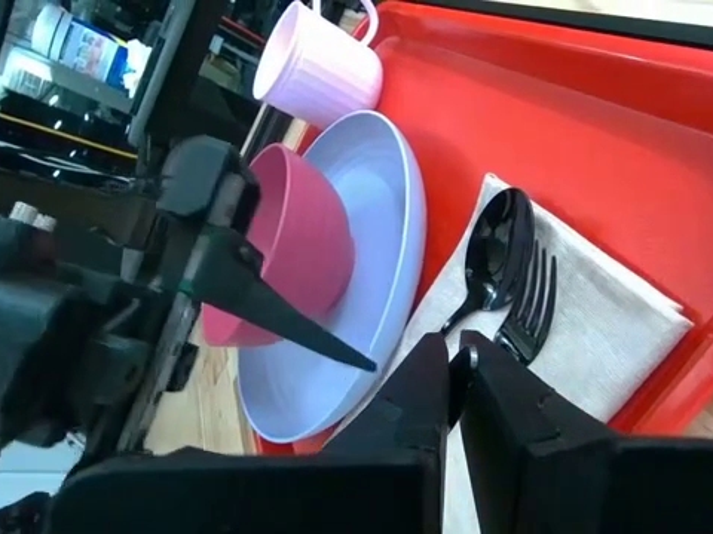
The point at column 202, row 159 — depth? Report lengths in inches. 7.4
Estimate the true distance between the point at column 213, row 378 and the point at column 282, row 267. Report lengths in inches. 14.2
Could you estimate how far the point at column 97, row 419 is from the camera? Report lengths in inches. 7.1
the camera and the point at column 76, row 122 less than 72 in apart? no
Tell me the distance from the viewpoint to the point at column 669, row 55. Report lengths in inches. 7.1
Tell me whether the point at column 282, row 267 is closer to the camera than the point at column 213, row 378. yes
